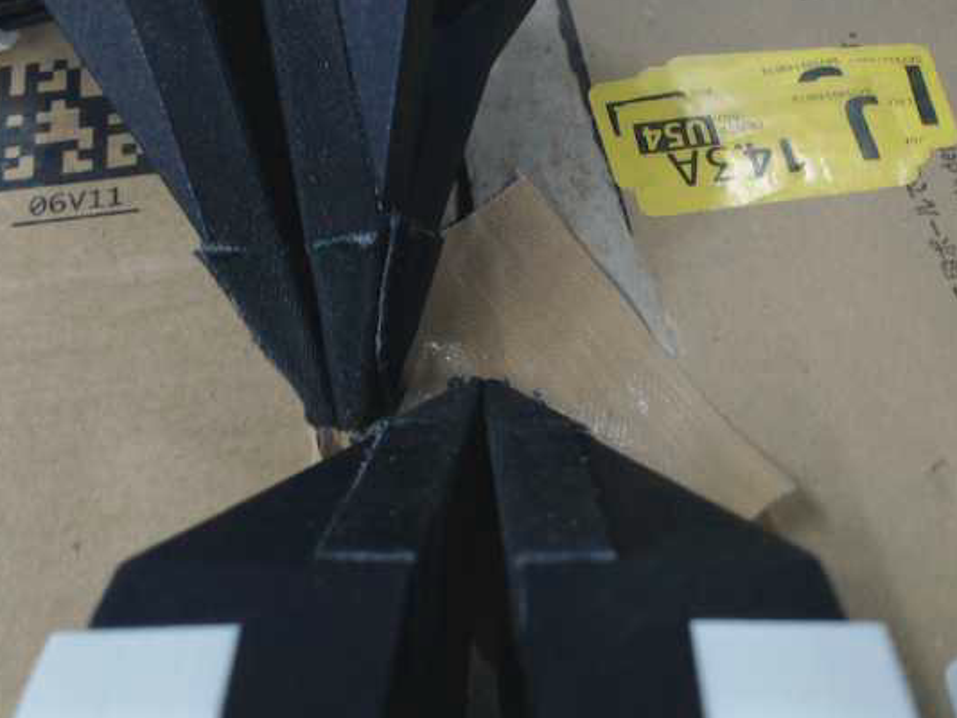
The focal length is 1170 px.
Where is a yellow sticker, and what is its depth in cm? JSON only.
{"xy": [729, 130], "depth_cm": 19.7}
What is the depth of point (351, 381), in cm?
14.3
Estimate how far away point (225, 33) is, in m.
0.131
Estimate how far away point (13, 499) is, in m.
0.168
